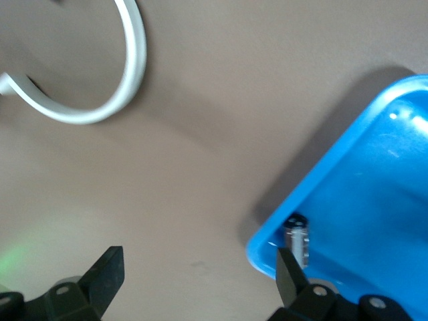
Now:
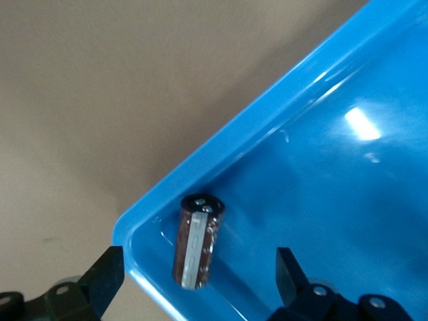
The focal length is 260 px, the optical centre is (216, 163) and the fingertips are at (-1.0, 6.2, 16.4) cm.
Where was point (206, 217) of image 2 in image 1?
[299, 228]
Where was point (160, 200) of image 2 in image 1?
[270, 227]
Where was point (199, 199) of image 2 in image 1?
[291, 218]
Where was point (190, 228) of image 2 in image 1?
[292, 237]
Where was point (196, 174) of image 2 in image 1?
[291, 210]
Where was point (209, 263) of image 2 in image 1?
[308, 252]
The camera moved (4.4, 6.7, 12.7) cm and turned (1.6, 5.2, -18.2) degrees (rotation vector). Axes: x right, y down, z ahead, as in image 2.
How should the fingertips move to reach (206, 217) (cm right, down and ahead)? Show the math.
Same point in image 1: (299, 228)
Lens distortion: small
Corrected for the turn = (299, 228) rotated by (-1.6, -5.2, 18.2) degrees = (250, 253)
Shift in x = 250 - 206 = 44 px
Pixels from centre = 250 - 216 = 34 px
Depth = (focal length * move right - pixels from centre * move ahead) / shift = (260 * 4.4 - 34 * 12.7) / 44 = (1144 - 431.8) / 44 = 712.2 / 44 = 16.2 cm
Right of the camera = (x - centre x) * depth / focal length = (206 - 216) * 16.2 / 260 = -0.6 cm
Down from the camera = (y - centre y) * depth / focal length = (217 - 163) * 16.2 / 260 = 3.4 cm
Offset = (right, down, depth) - fingertips = (-0.6, 3.4, 16.2) - (-1.0, 6.2, 16.4) = (0.4, -2.8, -0.2) cm
Between the fingers? no
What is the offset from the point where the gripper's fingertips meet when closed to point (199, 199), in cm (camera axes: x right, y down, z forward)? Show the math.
Same point in image 1: (291, 218)
Lens distortion: small
Corrected for the turn = (291, 218) rotated by (-1.6, -5.2, 18.2) degrees = (245, 241)
Shift in x = 245 - 199 = 46 px
Pixels from centre = 245 - 216 = 29 px
Depth = (focal length * move right - pixels from centre * move ahead) / shift = (260 * 4.4 - 29 * 12.7) / 46 = (1144 - 368.3) / 46 = 775.7 / 46 = 16.9 cm
Right of the camera = (x - centre x) * depth / focal length = (199 - 216) * 16.9 / 260 = -1.1 cm
Down from the camera = (y - centre y) * depth / focal length = (199 - 163) * 16.9 / 260 = 2.3 cm
Offset = (right, down, depth) - fingertips = (-1.1, 2.3, 16.9) - (-1.0, 6.2, 16.4) = (-0.1, -3.9, 0.5) cm
Between the fingers? no
